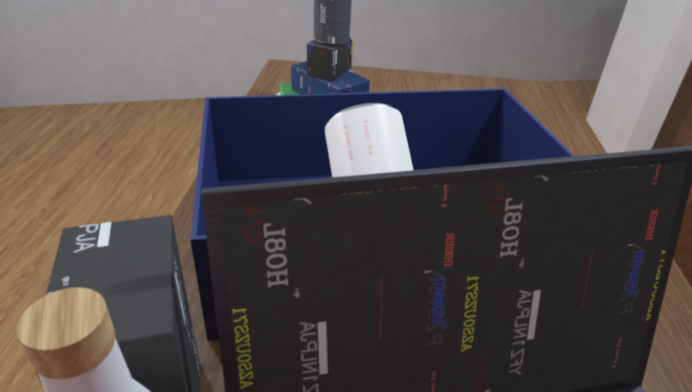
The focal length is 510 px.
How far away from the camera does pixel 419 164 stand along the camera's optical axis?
2.332 ft

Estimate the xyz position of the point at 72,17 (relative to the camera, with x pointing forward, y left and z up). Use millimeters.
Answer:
(2398, 1280, 833)

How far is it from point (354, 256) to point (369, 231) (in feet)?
0.06

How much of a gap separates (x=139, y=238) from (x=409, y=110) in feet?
1.36

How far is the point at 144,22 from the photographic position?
247.8cm

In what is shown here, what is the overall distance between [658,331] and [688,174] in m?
0.21

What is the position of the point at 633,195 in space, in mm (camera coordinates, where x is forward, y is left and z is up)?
(362, -203, 0)

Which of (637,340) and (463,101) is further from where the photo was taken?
(463,101)

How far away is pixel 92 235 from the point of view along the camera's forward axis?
0.33m

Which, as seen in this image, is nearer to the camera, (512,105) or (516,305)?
(516,305)

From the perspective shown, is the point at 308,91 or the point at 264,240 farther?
the point at 308,91

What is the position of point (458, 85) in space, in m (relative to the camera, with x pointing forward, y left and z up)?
(0.975, -0.213, 0.210)

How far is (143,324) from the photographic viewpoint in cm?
27.5

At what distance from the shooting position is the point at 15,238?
5.836 feet

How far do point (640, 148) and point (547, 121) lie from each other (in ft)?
2.77

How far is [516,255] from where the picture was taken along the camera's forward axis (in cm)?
35.6

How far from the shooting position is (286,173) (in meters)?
0.68

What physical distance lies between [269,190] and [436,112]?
416mm

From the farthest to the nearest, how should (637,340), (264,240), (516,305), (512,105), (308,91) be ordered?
(308,91), (512,105), (637,340), (516,305), (264,240)

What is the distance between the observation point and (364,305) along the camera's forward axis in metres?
0.34

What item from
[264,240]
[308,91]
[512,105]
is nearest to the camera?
[264,240]

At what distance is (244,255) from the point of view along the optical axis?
30.9 cm

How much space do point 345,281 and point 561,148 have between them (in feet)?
1.09
